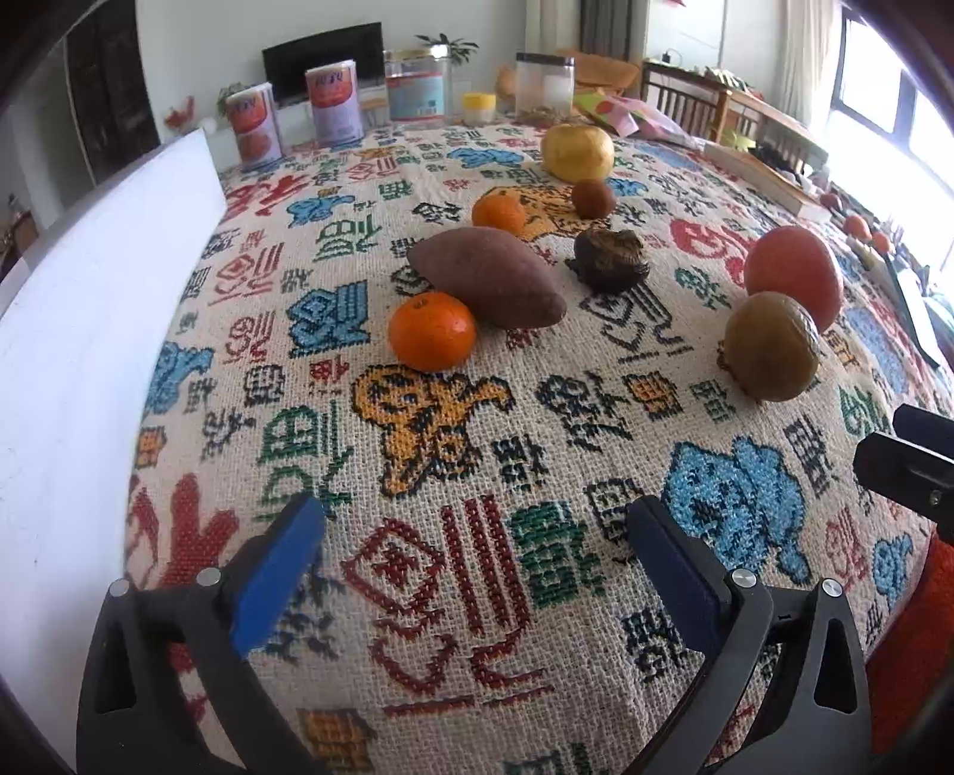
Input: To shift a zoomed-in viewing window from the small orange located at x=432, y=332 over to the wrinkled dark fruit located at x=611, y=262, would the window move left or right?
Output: right
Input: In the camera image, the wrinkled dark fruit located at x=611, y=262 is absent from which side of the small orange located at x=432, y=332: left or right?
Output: left
